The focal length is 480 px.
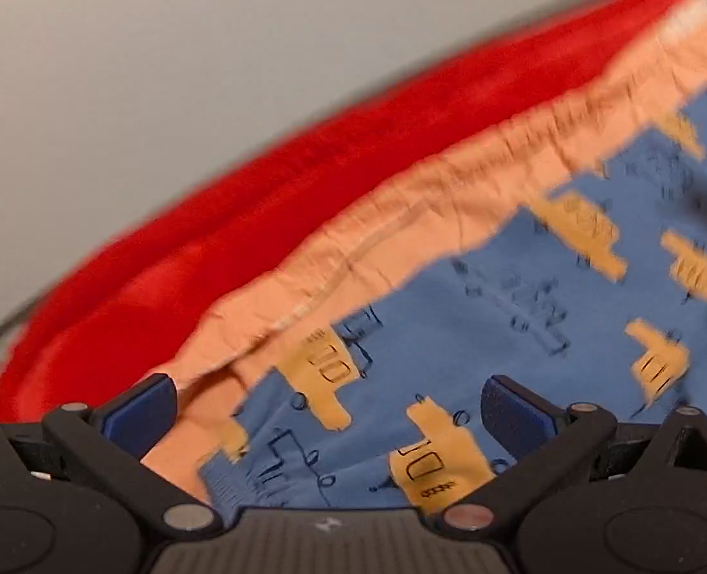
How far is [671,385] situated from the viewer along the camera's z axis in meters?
0.224

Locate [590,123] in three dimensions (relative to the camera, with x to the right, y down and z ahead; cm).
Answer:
(22.4, -15.0, 38.7)

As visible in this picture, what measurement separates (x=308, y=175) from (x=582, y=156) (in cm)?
24.2

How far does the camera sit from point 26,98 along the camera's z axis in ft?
2.757

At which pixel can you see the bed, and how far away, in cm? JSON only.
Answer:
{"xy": [388, 209], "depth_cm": 36.7}

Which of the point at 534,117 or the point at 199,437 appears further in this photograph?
the point at 534,117

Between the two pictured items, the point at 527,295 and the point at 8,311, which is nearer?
the point at 527,295

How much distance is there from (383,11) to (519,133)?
1.092 m

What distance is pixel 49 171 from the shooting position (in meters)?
0.988

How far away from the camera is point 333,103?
1.359 metres

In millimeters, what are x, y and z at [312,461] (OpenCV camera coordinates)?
(-20, 90, 233)

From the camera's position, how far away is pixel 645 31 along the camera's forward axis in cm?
48.4

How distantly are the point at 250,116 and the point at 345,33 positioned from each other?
370 millimetres

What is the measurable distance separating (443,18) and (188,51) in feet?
2.779

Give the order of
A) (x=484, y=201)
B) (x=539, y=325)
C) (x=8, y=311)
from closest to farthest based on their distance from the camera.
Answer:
(x=539, y=325)
(x=484, y=201)
(x=8, y=311)

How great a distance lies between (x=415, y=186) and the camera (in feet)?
1.224

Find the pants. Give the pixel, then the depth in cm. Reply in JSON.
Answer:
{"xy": [549, 319], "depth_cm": 26.3}

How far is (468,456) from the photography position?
0.698 ft

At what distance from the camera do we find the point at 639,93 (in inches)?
16.04
